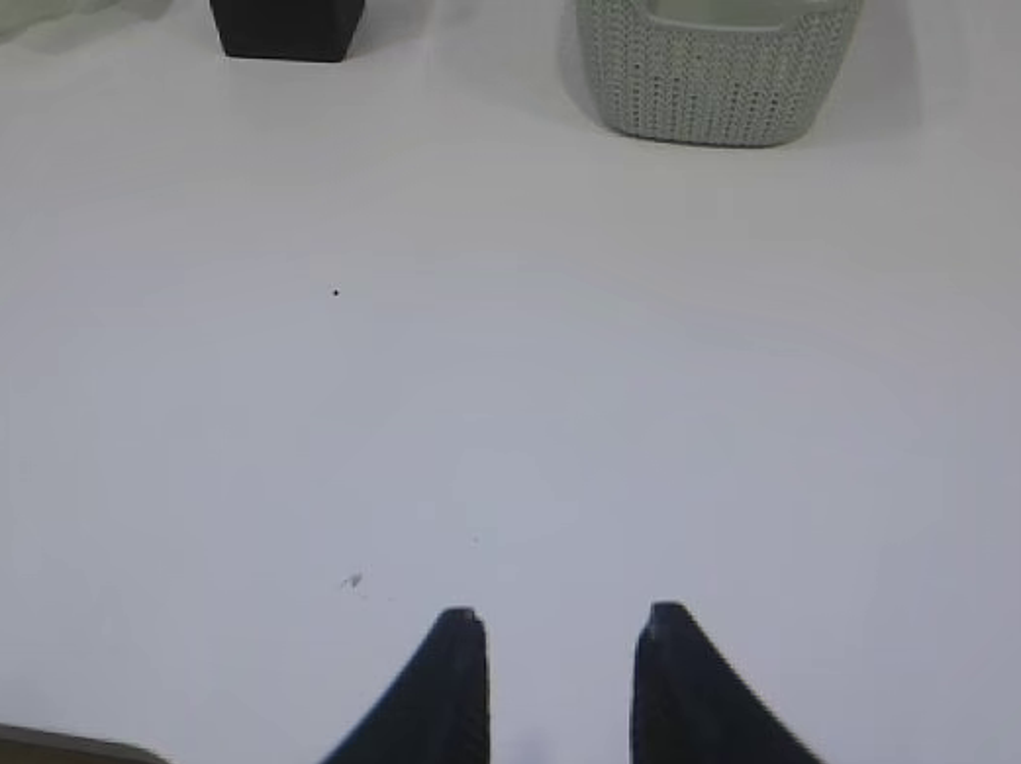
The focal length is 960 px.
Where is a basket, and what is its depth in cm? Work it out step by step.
Position in the image: (720, 71)
Edges: (586, 74), (837, 74)
Apparent span = 837 - 586 = 251 px
Real span ~ 13.1 cm
Distance from the camera = focal length * real span / apparent span = 960 * 13.1 / 251 = 50.1 cm
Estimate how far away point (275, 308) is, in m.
0.458
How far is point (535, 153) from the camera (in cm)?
53.1
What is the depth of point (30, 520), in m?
0.385
